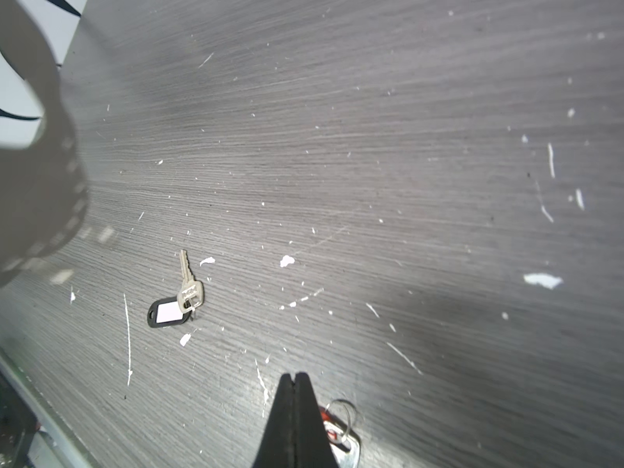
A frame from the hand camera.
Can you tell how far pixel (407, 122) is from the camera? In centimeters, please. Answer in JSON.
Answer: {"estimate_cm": 16.9}
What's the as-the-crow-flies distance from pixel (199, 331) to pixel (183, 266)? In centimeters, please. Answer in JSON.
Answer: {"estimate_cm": 5.4}
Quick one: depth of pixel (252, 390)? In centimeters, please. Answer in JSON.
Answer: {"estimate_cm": 16.9}
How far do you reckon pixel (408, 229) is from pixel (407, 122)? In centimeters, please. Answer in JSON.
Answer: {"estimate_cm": 6.5}
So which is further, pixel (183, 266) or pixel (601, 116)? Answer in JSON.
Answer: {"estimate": "pixel (183, 266)"}
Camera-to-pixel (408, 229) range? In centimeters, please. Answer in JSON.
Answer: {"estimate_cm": 15.3}
